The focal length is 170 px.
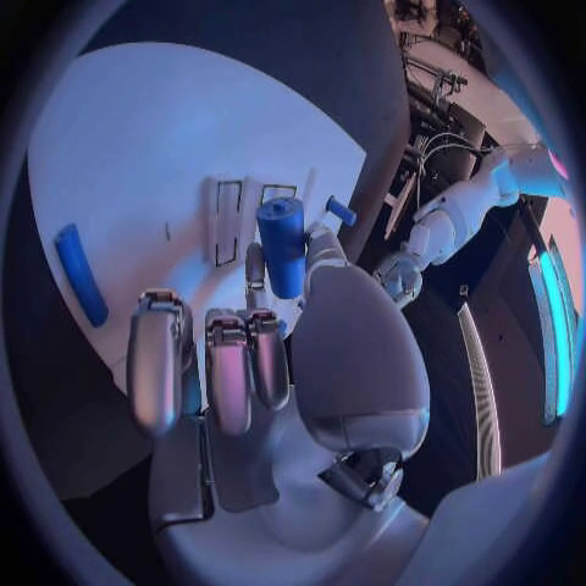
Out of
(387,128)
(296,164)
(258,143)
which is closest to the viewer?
(258,143)

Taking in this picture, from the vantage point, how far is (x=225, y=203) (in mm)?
109

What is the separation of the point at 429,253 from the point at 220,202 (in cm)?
40.0

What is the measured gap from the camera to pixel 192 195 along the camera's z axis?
0.09m

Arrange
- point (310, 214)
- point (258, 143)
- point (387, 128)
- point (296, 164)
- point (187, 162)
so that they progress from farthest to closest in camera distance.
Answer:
1. point (387, 128)
2. point (310, 214)
3. point (296, 164)
4. point (258, 143)
5. point (187, 162)

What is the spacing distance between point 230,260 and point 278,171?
7.9cm

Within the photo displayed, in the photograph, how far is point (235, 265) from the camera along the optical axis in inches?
6.16

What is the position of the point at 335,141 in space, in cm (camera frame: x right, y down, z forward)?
(5.6, -15.0, 16.6)

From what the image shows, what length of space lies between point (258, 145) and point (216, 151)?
35 millimetres

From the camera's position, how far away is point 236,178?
0.362 feet

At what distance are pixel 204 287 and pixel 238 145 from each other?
0.329 ft

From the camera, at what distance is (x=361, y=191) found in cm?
31.6

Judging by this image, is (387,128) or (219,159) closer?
(219,159)

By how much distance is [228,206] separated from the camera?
0.11m

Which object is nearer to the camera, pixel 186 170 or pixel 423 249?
pixel 186 170

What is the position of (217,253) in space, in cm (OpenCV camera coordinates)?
(-6.1, -2.6, 12.9)

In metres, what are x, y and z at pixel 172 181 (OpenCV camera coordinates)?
(-0.072, -0.054, 0.076)

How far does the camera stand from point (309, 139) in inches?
5.48

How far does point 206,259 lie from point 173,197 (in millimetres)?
52

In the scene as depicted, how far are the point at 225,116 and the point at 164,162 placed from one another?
0.04m

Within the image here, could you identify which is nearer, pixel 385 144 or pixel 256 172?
pixel 256 172

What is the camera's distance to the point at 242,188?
0.354ft

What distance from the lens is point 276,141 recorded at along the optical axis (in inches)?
4.54
